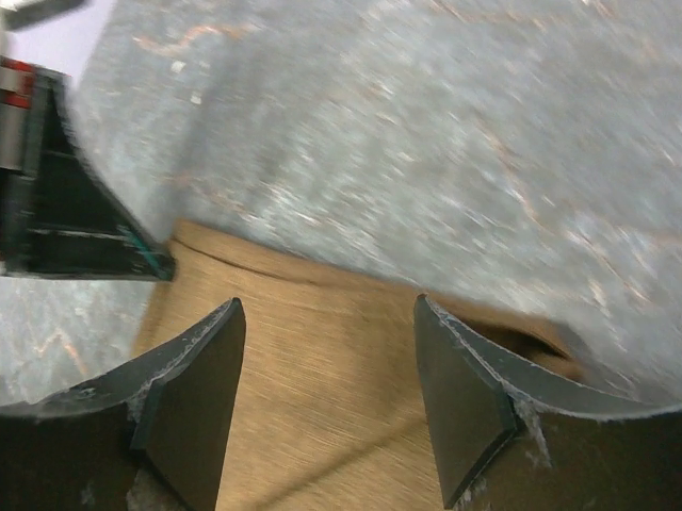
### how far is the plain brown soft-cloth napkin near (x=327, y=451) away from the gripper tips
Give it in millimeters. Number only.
69

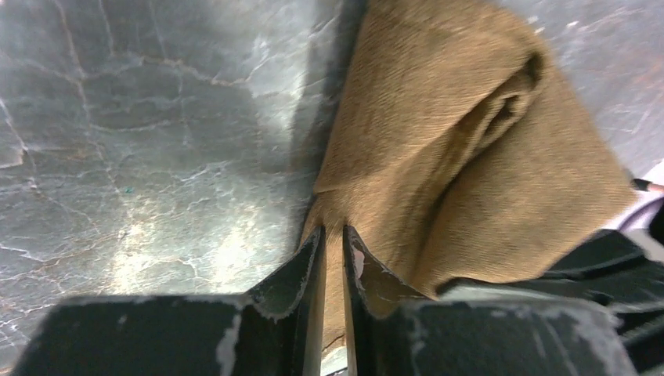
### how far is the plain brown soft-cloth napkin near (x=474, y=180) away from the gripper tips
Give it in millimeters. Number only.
64

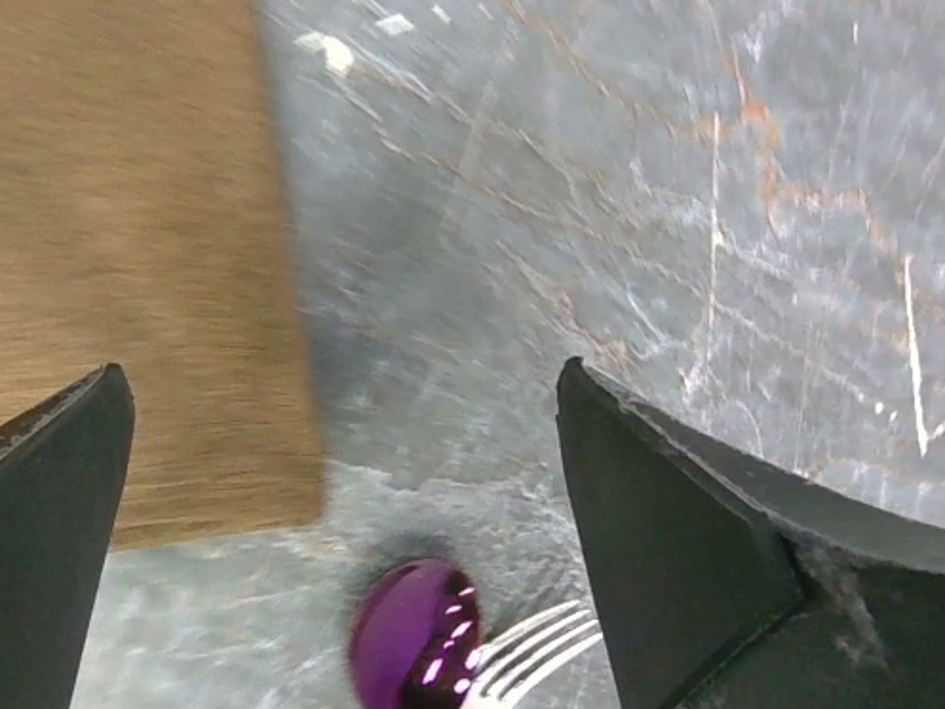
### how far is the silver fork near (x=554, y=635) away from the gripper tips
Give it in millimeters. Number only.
141

